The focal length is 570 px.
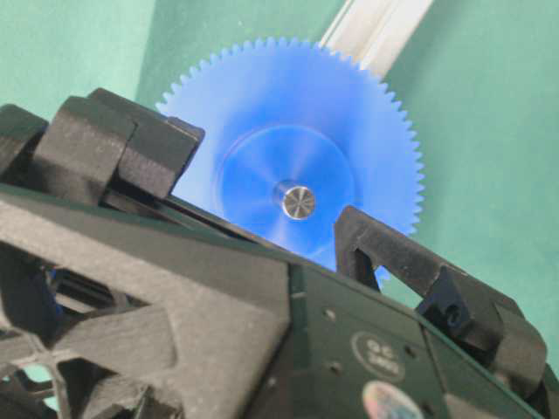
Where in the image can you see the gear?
(293, 183)

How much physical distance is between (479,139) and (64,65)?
0.590 feet

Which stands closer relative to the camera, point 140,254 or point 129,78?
point 140,254

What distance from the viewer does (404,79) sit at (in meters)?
0.237

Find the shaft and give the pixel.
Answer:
(296, 202)

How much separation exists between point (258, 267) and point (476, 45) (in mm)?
177

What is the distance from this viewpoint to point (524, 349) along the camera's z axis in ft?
0.414

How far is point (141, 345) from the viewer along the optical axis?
0.093 meters

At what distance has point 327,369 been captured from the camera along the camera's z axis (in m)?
0.083

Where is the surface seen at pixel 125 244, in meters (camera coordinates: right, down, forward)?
(-0.025, 0.005, 0.093)

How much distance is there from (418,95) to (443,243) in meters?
0.065

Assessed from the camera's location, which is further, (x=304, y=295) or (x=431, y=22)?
(x=431, y=22)

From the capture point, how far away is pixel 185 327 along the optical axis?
0.091 m

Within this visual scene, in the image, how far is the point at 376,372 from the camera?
8.8 cm

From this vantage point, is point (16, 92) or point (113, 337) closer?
point (113, 337)

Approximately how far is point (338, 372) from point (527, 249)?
0.634 feet

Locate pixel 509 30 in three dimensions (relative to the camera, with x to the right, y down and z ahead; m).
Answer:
(0.096, -0.077, 0.232)

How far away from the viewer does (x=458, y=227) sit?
0.247m

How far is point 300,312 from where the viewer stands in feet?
0.306
